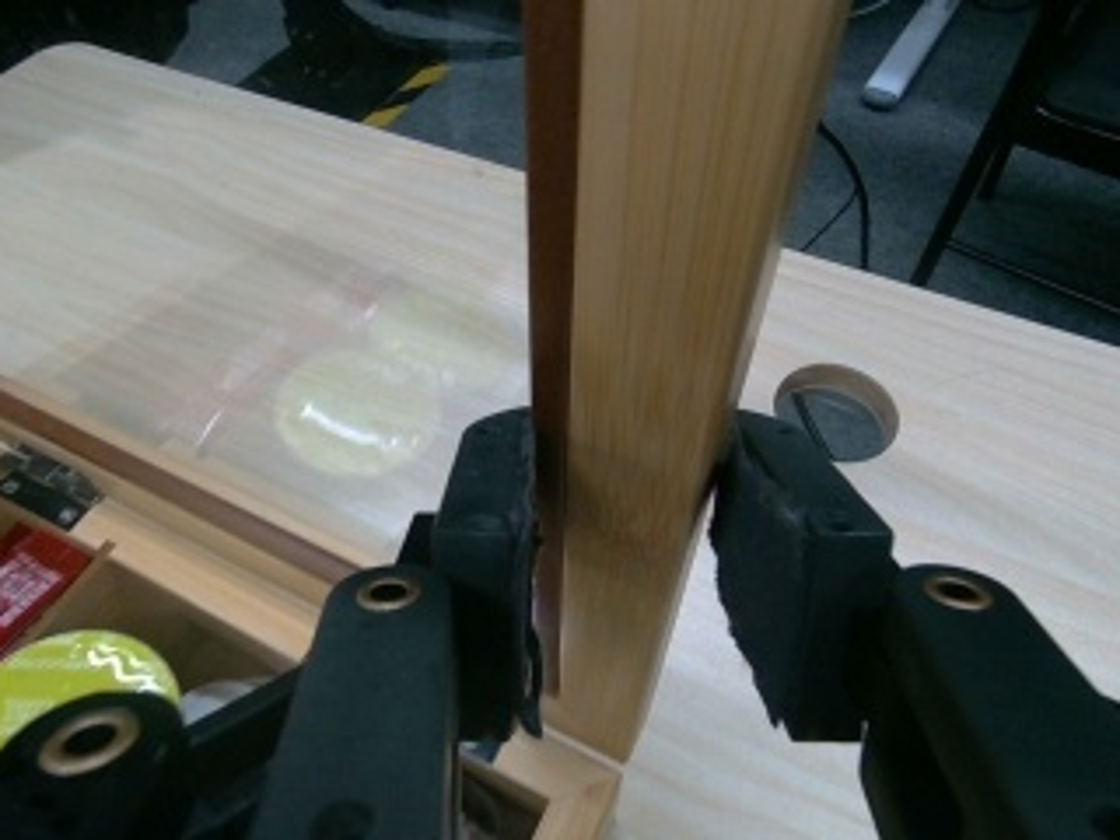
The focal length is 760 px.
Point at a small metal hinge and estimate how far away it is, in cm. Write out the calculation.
Position in the image: (43, 484)
Edge pixels: (33, 513), (58, 463)
Size in pixels = sqrt((58 - 33)^2 + (513 - 463)^2) = 56 px
True size ≈ 1.6 cm
Distance = focal length * true size / size in pixels = 760 * 1.6 / 56 = 21.7 cm
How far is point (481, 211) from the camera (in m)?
0.393
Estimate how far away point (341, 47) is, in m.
1.630
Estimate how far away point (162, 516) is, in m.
0.207
